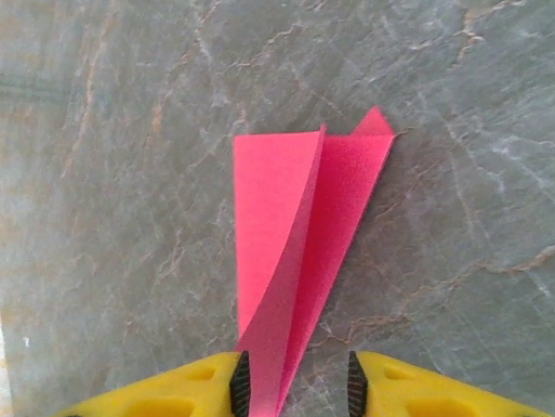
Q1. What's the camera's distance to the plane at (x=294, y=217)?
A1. Roughly 0.174m.

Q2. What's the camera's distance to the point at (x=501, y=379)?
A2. Roughly 0.122m.

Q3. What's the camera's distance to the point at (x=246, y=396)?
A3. Roughly 0.092m.

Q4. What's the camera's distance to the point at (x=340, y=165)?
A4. Roughly 0.157m.

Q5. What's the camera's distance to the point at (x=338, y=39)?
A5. Roughly 0.160m.

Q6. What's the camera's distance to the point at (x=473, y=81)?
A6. Roughly 0.124m.

